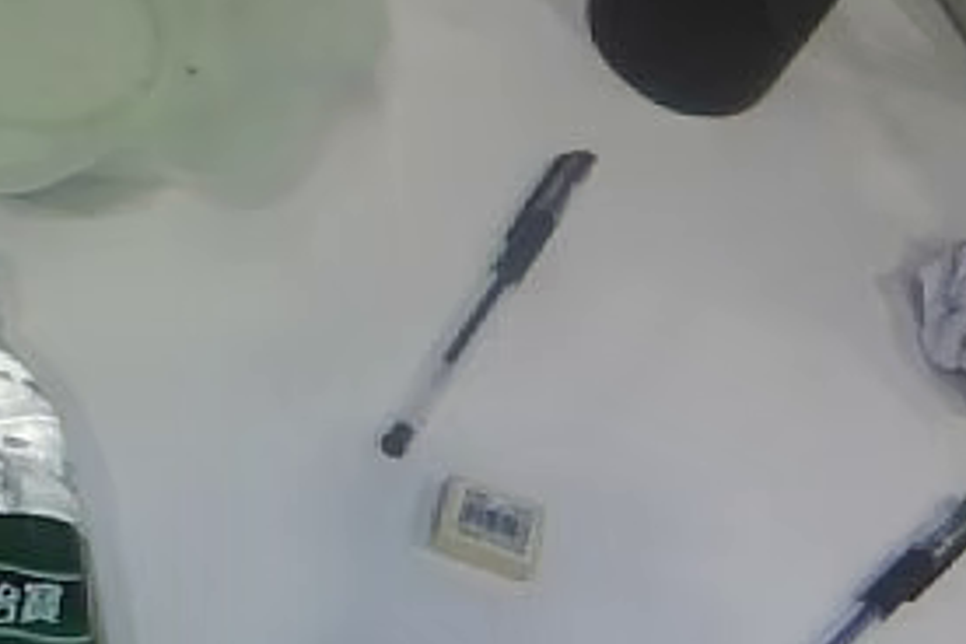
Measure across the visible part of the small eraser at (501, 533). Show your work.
True size ≈ 3.4 cm
Edge pixels: (435, 511), (541, 546)
Size in pixels = sqrt((541 - 435)^2 + (546 - 511)^2) = 112 px
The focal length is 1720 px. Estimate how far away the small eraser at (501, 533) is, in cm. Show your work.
Depth = focal length * true size / size in pixels = 1720 * 3.4 / 112 = 52.2 cm
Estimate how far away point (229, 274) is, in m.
0.544
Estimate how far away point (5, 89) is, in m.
0.549
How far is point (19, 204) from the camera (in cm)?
53.2
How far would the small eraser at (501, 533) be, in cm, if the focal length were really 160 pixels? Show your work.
Depth = focal length * true size / size in pixels = 160 * 3.4 / 112 = 4.9 cm
